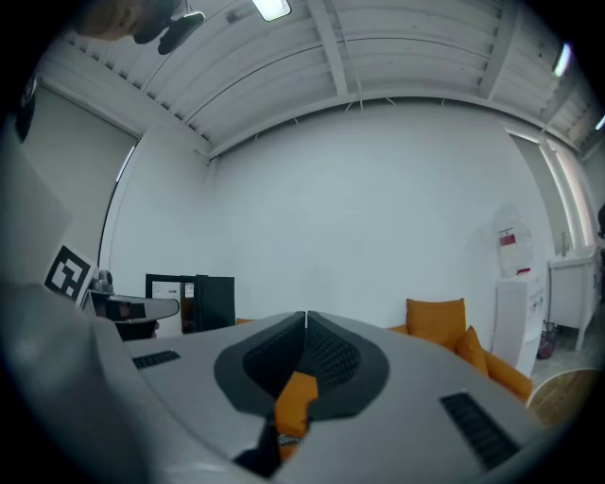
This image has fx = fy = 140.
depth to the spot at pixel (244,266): 1.23 m
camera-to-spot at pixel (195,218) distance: 1.51 m
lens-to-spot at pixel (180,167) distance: 1.29 m
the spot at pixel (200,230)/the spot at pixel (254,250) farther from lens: The spot at pixel (200,230)
